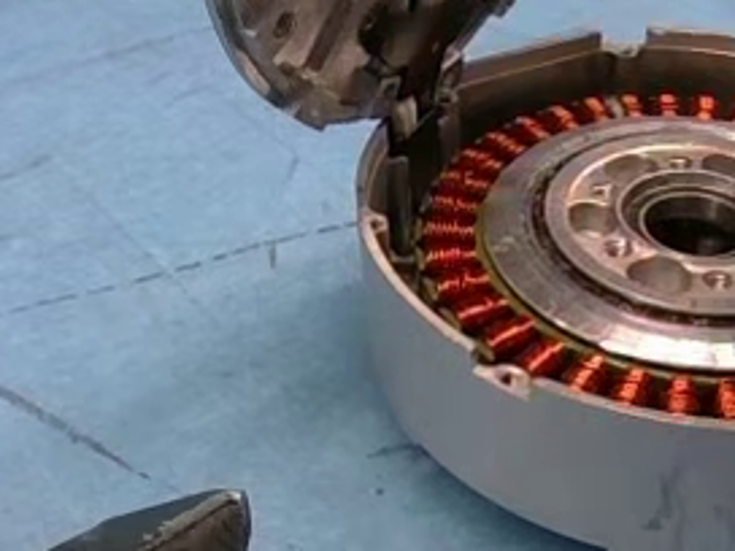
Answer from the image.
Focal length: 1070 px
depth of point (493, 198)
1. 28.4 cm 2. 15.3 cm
2
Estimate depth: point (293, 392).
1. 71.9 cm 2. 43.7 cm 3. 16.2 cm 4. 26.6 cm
3
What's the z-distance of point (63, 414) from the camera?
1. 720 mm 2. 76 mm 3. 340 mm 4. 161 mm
4
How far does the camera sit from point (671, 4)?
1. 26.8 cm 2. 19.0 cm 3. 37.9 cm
1
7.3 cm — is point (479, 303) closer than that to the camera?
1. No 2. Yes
1
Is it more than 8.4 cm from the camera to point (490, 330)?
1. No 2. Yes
2
